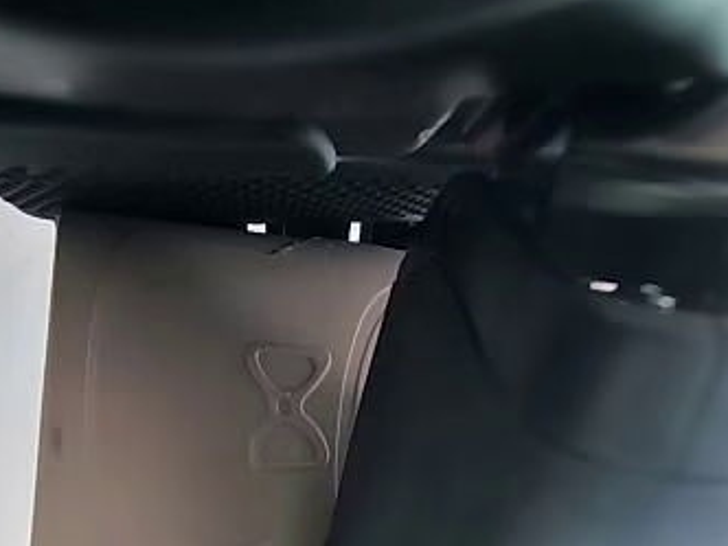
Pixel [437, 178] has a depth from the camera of 8 cm.
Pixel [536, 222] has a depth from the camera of 6 cm.
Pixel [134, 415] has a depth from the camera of 8 cm.
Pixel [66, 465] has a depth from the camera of 8 cm.
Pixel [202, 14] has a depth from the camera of 5 cm.
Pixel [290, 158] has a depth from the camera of 6 cm.
